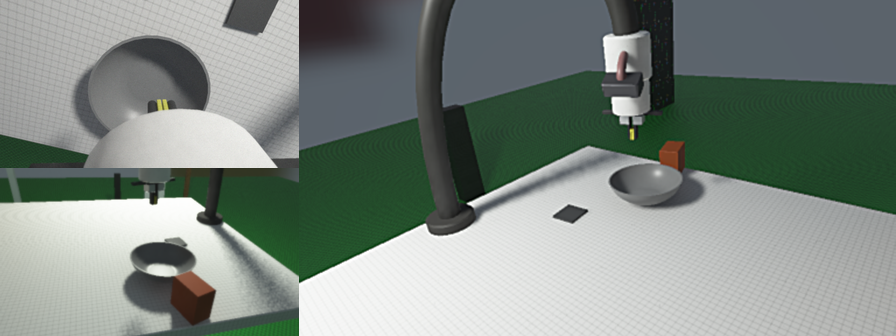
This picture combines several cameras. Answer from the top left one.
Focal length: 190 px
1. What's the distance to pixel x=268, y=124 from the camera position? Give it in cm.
30.2 cm
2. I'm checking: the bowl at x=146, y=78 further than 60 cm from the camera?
no
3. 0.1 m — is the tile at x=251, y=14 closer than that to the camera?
no
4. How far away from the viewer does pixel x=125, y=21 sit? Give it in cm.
22.6 cm
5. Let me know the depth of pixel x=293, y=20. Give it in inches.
9.1 in
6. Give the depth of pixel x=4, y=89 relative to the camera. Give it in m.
0.259 m
